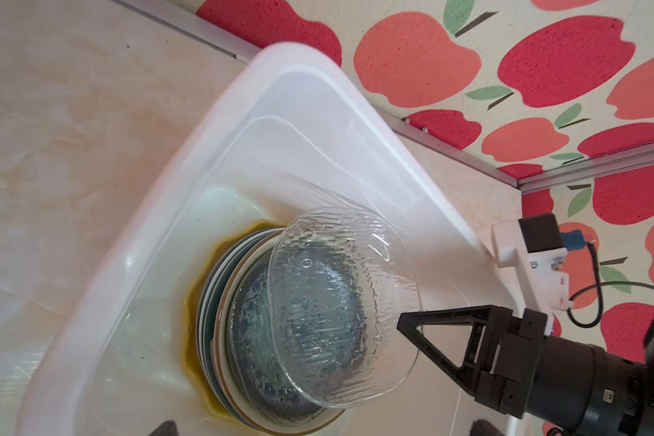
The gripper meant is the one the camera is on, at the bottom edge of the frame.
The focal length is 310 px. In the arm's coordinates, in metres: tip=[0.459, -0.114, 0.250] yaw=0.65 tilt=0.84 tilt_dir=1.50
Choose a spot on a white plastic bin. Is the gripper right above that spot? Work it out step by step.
White plastic bin: at (291, 148)
Spot straight below the gripper: (176, 346)
Error right in the image: about 0.054 m
Error up in the image: about 0.147 m
Image right, in the arm's axes = (cos(yaw), sin(yaw)) = (cos(0.65), sin(0.65)) = (0.796, 0.605)
Image up, in the arm's axes = (-sin(yaw), cos(yaw)) = (-0.605, 0.796)
Move = error right * image right + error up * image up = 0.054 * (0.796, 0.605) + 0.147 * (-0.605, 0.796) = (-0.046, 0.150) m
Target = tip + move = (0.459, -0.114) + (-0.046, 0.150) = (0.413, 0.036) m
Distance to move = sqrt((-0.046)^2 + 0.150^2) = 0.157 m
Lined up (within 0.02 m)? 0.157 >= 0.02, so no
